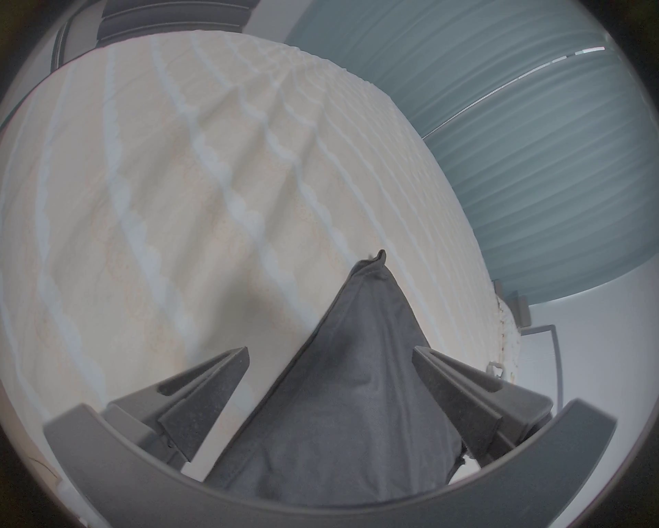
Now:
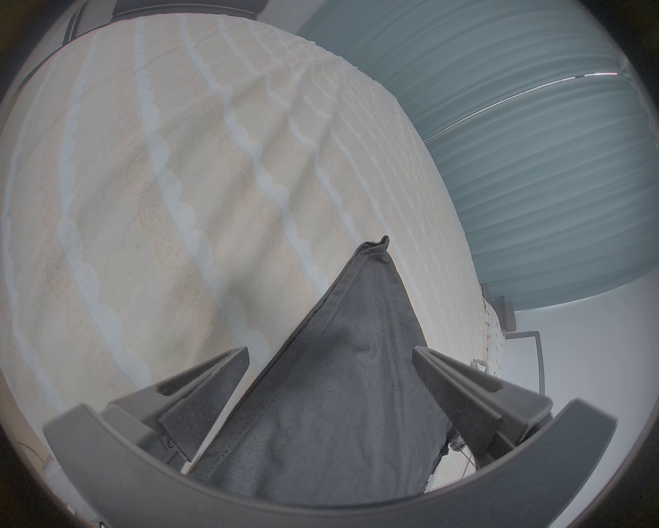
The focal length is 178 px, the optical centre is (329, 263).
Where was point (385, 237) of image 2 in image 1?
[381, 252]
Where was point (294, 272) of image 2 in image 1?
[276, 309]
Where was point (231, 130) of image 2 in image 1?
[198, 154]
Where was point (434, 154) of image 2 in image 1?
[434, 150]
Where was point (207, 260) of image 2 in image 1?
[177, 308]
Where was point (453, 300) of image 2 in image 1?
[466, 305]
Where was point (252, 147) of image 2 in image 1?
[221, 170]
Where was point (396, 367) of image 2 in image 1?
[402, 392]
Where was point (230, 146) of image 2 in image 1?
[197, 173]
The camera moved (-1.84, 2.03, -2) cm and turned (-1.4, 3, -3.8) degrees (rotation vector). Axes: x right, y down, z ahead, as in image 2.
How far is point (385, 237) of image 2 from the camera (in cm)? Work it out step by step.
Match in image 1: (381, 252)
Lens distortion: small
Without the rotation = (381, 252) rotated by (1.4, -3, 3.8) degrees = (372, 251)
Parallax in y = 251 − 237 = 14 px
Pixels from centre = 251 − 263 = -12 px
Depth = (focal length × move down − pixels from centre × move ahead) ÷ parallax = (178 × 2.03 − (-12) × (-2)) ÷ 14 = (361.34 − 24) ÷ 14 = 337.34 ÷ 14 = 24.1 cm
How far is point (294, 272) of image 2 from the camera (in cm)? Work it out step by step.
Match in image 1: (276, 309)
Lens distortion: small
Without the rotation = (276, 309) rotated by (1.4, -3, 3.8) degrees = (263, 301)
Parallax in x = 263 − 294 = -31 px
Pixels from centre = 263 − 329 = -66 px
Depth = (focal length × move right − pixels from centre × move ahead) ÷ parallax = (178 × (-1.84) − (-66) × (-2)) ÷ (-31) = (-327.52 − 132) ÷ (-31) = -459.52 ÷ (-31) = 14.8 cm
